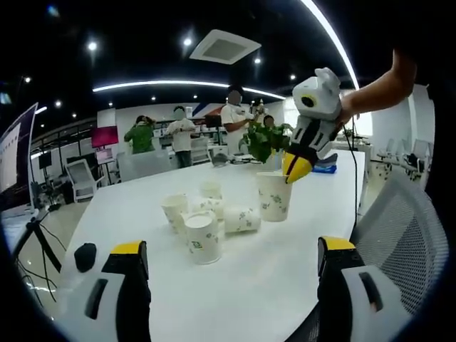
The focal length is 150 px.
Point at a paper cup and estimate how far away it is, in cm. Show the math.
Pixel: (274, 192)
Endpoints: (259, 196), (290, 196)
Span in pixels = 290 − 259 = 31 px
True span ≈ 5.5 cm
Distance from the camera = focal length × true span ÷ span in pixels = 150 × 5.5 ÷ 31 = 26.6 cm
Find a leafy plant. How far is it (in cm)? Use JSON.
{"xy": [261, 139], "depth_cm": 83.4}
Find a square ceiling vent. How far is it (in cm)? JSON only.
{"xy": [221, 46], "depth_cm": 191.1}
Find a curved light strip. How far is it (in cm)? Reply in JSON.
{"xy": [146, 82], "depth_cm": 294.6}
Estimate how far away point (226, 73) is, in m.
3.656
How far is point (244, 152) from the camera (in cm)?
168.1
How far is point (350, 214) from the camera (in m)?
0.323
